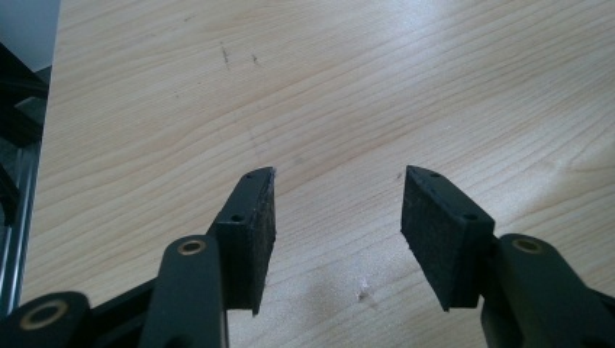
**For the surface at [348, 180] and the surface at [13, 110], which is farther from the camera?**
the surface at [13, 110]

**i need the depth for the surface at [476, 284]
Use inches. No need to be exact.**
3 inches

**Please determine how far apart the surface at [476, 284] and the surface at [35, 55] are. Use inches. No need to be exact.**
64 inches

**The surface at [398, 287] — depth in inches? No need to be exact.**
5 inches

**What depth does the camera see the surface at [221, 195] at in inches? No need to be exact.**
7 inches

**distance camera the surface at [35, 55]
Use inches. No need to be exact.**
47 inches

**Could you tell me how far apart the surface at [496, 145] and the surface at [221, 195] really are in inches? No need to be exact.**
6 inches

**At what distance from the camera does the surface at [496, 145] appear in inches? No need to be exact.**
6 inches

